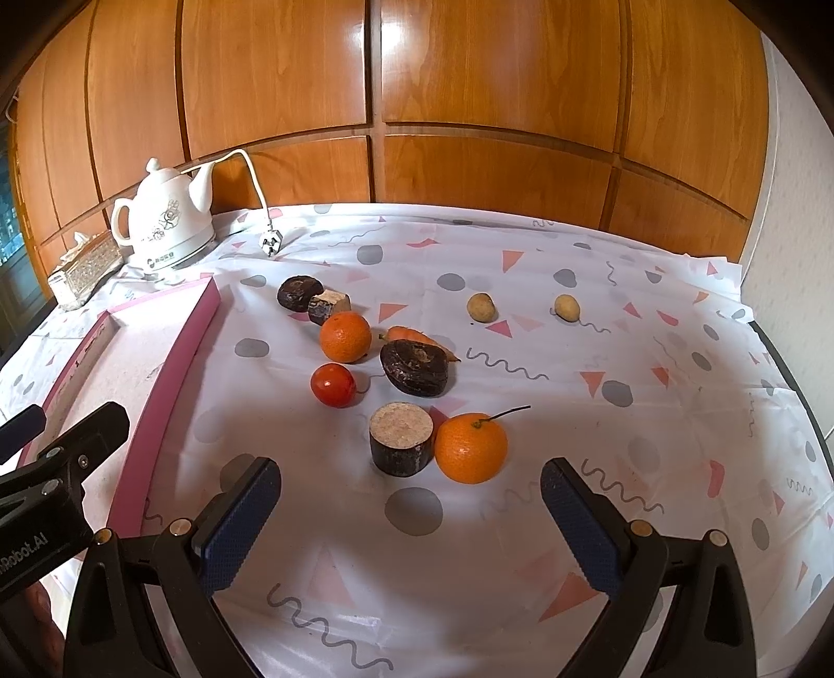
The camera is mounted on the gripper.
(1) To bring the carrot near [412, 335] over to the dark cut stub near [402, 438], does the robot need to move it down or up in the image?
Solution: down
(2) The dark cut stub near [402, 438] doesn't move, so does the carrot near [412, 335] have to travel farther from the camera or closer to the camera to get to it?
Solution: closer
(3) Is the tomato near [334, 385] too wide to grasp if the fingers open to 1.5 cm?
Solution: yes
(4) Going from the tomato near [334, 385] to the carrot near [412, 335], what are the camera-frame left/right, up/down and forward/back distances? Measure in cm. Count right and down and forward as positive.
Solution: [+5.0, -3.5, +4.5]
